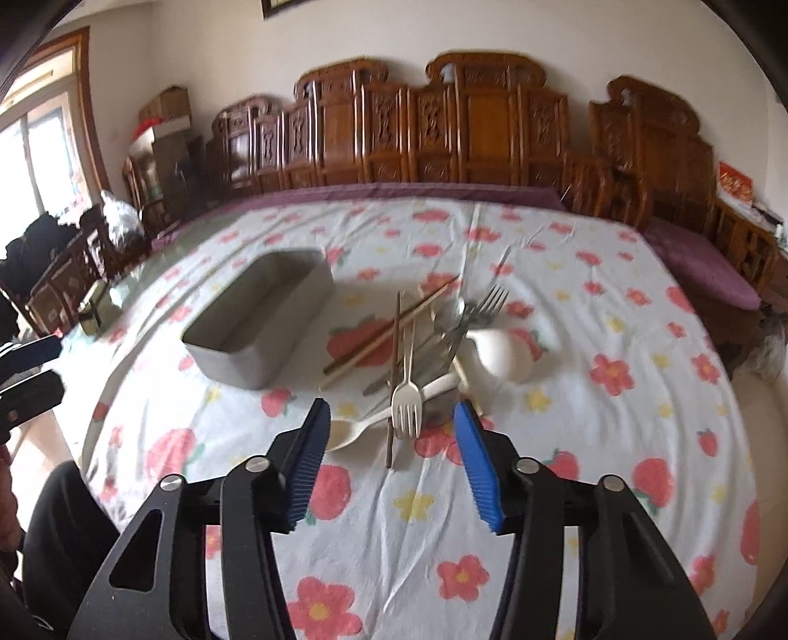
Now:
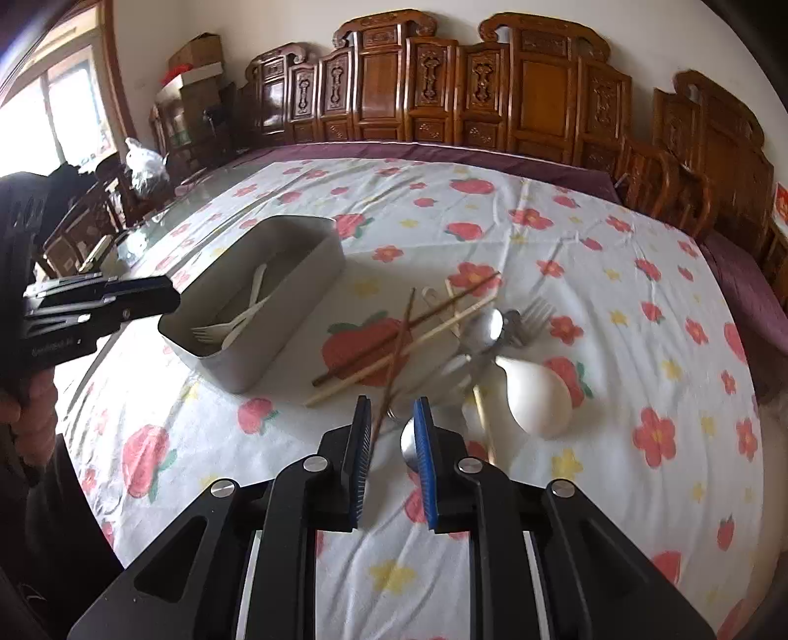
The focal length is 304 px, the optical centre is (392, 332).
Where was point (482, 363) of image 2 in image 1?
[456, 338]
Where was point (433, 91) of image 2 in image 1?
[388, 134]
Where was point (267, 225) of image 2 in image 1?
[263, 261]
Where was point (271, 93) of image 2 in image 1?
[237, 146]
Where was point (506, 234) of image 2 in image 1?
[463, 248]
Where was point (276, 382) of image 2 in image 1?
[292, 375]
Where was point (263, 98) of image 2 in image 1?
[230, 151]
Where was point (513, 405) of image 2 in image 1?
[484, 360]
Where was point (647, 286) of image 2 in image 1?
[588, 270]
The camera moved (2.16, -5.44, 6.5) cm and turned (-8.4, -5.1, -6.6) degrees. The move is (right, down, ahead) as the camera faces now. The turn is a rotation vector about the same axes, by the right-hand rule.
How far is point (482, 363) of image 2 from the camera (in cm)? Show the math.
In image 1: (456, 338)
Lens distortion: small
With the camera's turn undone = (456, 338) rotated by (8.4, 5.1, 6.6) degrees = (487, 302)
Disparity in y = 302 - 363 = -61 px
Pixels from centre = 302 - 332 = -30 px
Depth = (focal length × move down - pixels from centre × move ahead) / disparity = (304 × (-5.44) - (-30) × 6.5) / (-61) = (-1653.76 - (-195)) / (-61) = -1458.76 / (-61) = 23.9 cm
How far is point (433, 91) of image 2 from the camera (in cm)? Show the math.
In image 1: (388, 134)
Lens distortion: too large to triangulate
Estimated depth ≈ 94.6 cm
